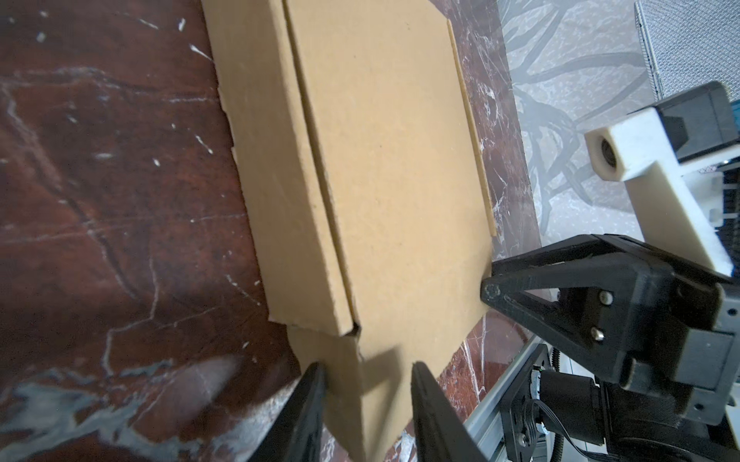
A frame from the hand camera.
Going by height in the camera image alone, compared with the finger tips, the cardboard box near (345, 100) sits higher.
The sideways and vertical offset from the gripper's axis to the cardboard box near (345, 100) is 0.8 cm left and 8.5 cm up.
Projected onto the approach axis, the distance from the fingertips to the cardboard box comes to 3.9 cm.
